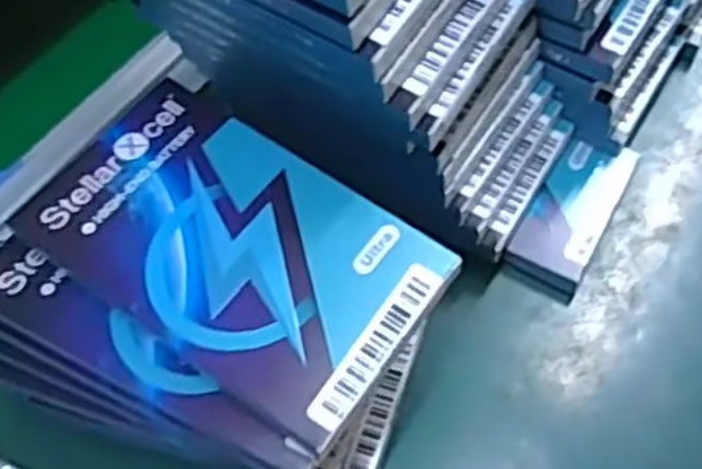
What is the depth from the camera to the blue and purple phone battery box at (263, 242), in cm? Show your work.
Opposite edges: (95, 139), (391, 356)
True size parallel to the image plane: about 12.5 cm
Apparent size = sqrt((391 - 95)^2 + (356 - 139)^2) = 367 px
Focal length: about 850 px
Distance from the camera = focal length * true size / apparent size = 850 * 12.5 / 367 = 29.0 cm
